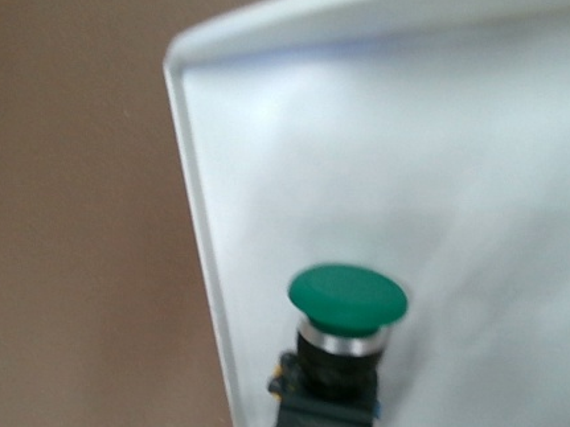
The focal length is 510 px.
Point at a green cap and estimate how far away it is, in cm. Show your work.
Pixel: (347, 300)
Endpoints: (291, 300), (406, 300)
Span in pixels = 406 − 291 = 115 px
True span ≈ 5.1 cm
Distance = focal length × true span / span in pixels = 510 × 5.1 / 115 = 22.6 cm
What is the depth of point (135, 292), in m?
0.28
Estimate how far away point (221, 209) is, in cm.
26.2
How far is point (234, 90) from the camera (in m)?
0.24
